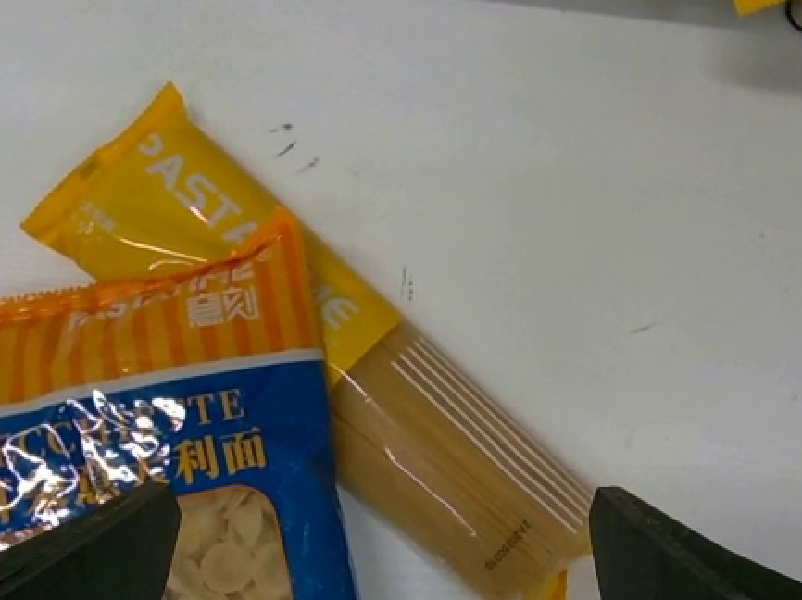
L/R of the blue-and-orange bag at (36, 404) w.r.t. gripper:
Left
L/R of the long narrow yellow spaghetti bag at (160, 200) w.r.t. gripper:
Left
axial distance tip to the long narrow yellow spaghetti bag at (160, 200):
19.2 centimetres
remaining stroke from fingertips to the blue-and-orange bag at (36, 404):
9.2 centimetres
